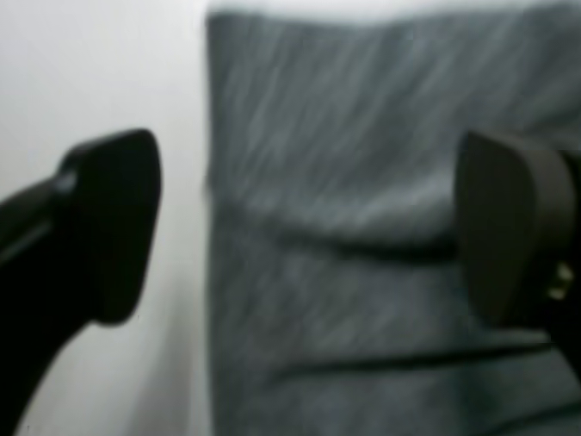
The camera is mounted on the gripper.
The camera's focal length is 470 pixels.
distance from camera to point (525, 435)? No need to be exact. Answer: 157 millimetres
Point (122, 78) closer than 200 millimetres to the lens? (yes/no) Answer: yes
What's the distance from my viewpoint to point (219, 349)? No need to be exact. Answer: 165 millimetres
Find the real distance, not the image one, between point (122, 78) and point (188, 356). No need to be exact. Answer: 100 millimetres
Camera distance of point (276, 15)? No need to be exact. Answer: 166 millimetres
How much distance separates the camera from point (163, 338)? No need to be exact. Answer: 167 millimetres
Guess how far point (188, 356) is from the lens. No need to be exact. Answer: 166 millimetres
Estimate depth: point (207, 233). No need to be exact. Answer: 166 millimetres
